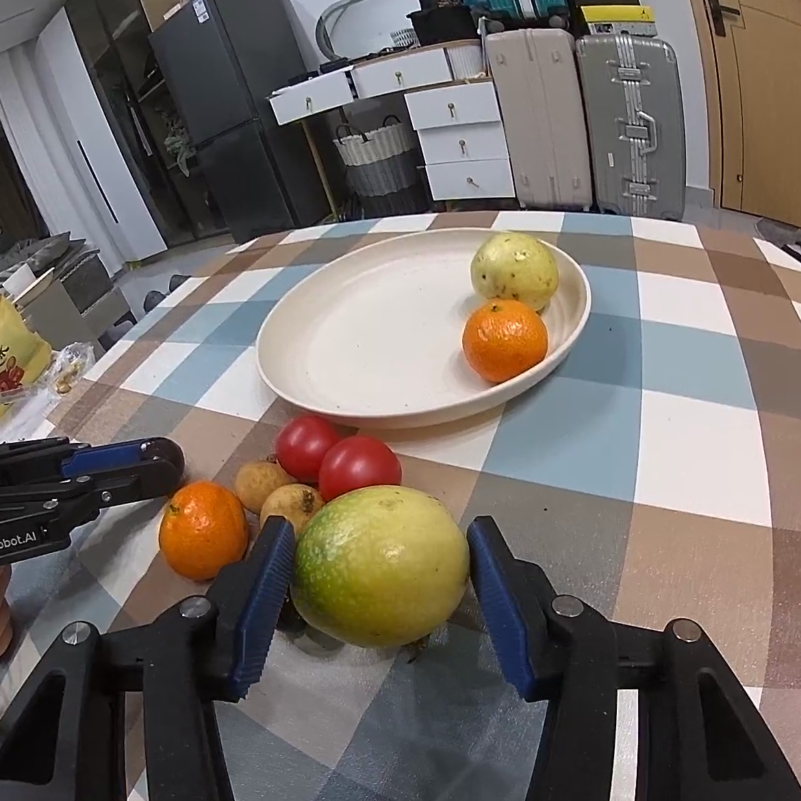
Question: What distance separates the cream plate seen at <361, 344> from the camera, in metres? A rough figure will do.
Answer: It's 0.27 m away.

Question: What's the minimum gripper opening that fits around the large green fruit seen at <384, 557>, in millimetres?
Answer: Around 46 mm, I'd say.

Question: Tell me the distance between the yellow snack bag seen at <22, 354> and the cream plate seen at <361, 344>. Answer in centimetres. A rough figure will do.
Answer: Around 98 cm.

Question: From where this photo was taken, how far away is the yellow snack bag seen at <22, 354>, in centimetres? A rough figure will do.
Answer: Estimated at 73 cm.

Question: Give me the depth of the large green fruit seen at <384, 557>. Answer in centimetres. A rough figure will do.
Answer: It's roughly 10 cm from the lens.

